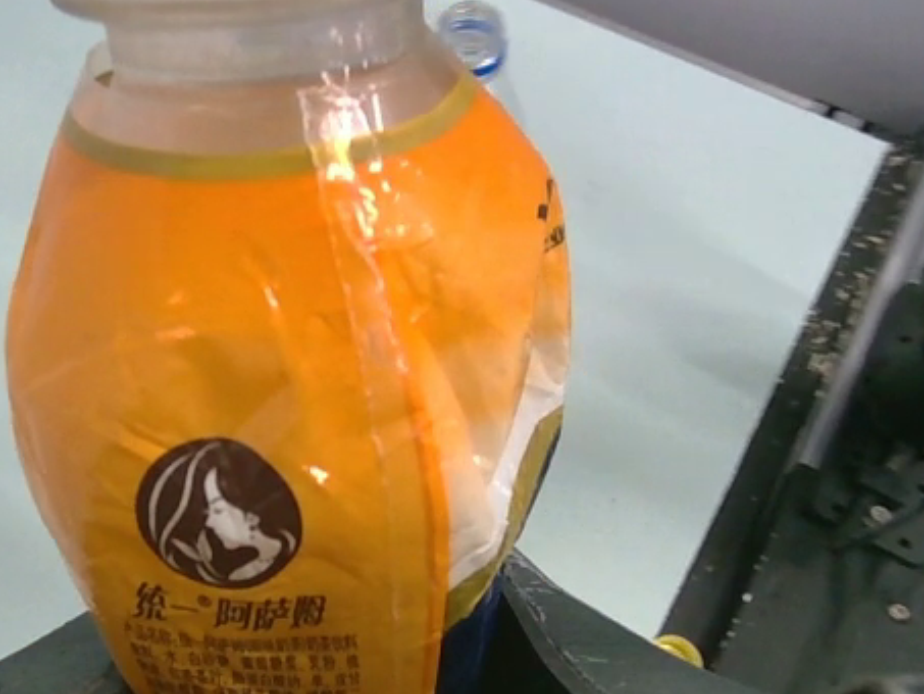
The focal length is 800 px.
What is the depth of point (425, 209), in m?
0.073
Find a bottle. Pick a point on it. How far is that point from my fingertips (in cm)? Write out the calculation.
Where the fingertips would meet: pixel (348, 541), depth ≈ 14.9 cm
Bottle: pixel (290, 317), depth ≈ 6.9 cm
Forward = object depth - fingertip depth = 6.9 - 14.9 = -8.0 cm
Right of the fingertips ≈ -0.4 cm
Down from the fingertips ≈ -2.9 cm
Straight-line distance = √(forward² + right² + down²) = √((-8.0)² + (-0.4)² + (-2.9)²) = 8.5 cm
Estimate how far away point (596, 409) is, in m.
0.509
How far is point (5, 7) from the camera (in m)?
0.675
